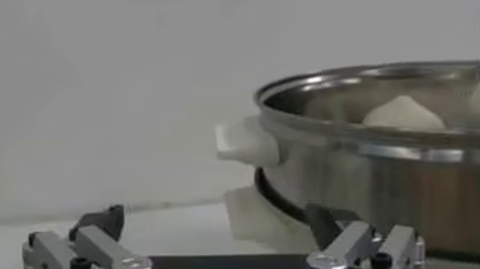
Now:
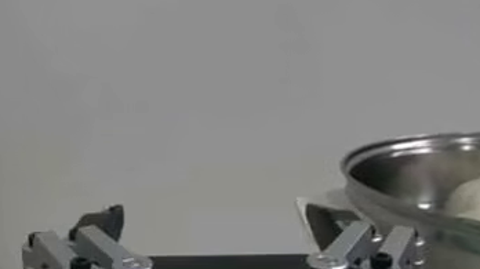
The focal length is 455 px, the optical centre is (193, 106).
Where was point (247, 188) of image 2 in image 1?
[190, 131]
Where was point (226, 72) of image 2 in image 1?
[165, 20]
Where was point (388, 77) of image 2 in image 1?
[320, 20]
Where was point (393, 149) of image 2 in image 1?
[305, 83]
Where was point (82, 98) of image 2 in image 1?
[23, 50]
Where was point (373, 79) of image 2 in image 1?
[305, 22]
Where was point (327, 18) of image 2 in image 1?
out of view
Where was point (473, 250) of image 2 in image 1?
[338, 149]
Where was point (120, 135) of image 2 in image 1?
[64, 86]
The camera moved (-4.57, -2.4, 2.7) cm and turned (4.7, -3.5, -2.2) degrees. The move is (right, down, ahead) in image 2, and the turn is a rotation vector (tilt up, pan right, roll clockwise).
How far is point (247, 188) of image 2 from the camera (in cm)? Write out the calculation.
In image 1: (190, 131)
Lens distortion: small
With the camera's turn undone = (190, 131) rotated by (-4.7, 3.5, 2.2) degrees = (216, 169)
Disparity in x = 216 − 247 = -31 px
Pixels from centre = 216 − 193 = 23 px
Depth = (focal length × move right − pixels from centre × move ahead) / disparity = (455 × (-4.57) − 23 × 2.7) / (-31) = (-2079.35 − 62.1) / (-31) = -2141.45 / (-31) = 69.1 cm
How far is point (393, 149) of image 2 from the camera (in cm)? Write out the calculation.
In image 1: (305, 83)
Lens distortion: small
With the camera's turn undone = (305, 83) rotated by (-4.7, 3.5, 2.2) degrees = (335, 125)
Disparity in x = 335 − 393 = -58 px
Pixels from centre = 335 − 193 = 142 px
Depth = (focal length × move right − pixels from centre × move ahead) / disparity = (455 × (-4.57) − 142 × 2.7) / (-58) = (-2079.35 − 383.4) / (-58) = -2462.75 / (-58) = 42.5 cm
